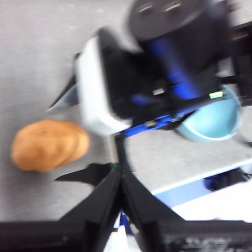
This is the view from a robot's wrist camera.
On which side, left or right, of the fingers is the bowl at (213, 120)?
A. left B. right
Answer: B
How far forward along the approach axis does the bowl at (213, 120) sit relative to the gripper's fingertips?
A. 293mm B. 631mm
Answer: A
